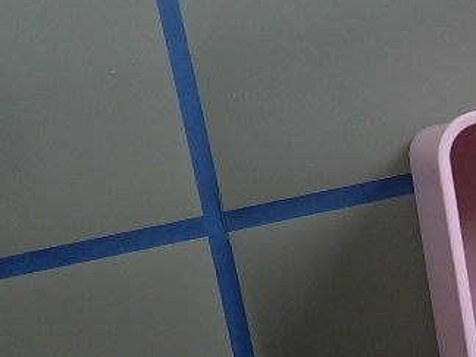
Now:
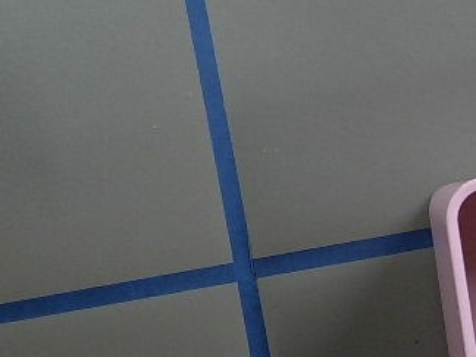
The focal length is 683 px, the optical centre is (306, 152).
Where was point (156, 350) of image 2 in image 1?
[123, 311]
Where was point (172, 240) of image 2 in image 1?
[136, 193]
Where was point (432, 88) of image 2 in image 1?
[411, 25]
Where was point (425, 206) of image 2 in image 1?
[404, 150]
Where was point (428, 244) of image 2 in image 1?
[407, 191]
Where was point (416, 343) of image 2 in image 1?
[397, 293]
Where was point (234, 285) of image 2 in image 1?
[204, 240]
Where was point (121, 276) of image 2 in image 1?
[81, 234]
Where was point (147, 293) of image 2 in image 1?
[111, 251]
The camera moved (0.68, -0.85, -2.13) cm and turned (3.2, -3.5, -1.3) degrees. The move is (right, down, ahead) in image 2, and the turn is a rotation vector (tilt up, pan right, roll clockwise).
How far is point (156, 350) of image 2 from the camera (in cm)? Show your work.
Same point in image 1: (123, 311)
Lens distortion: small
Corrected for the turn = (123, 311) rotated by (-3.2, 3.5, 1.3) degrees = (161, 345)
Shift in x = 161 - 156 = 5 px, too small to triangulate
Estimated depth ≈ 34.4 cm
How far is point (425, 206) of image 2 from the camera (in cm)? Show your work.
Same point in image 1: (404, 150)
Lens distortion: small
Corrected for the turn = (404, 150) rotated by (-3.2, 3.5, 1.3) degrees = (447, 191)
Shift in x = 447 - 425 = 22 px
Pixels from centre = 447 - 306 = 141 px
Depth = (focal length * move right - pixels from centre * move ahead) / shift = (683 * 0.68 - 141 * (-2.13)) / 22 = (464.44 - (-300.33)) / 22 = 764.77 / 22 = 34.8 cm
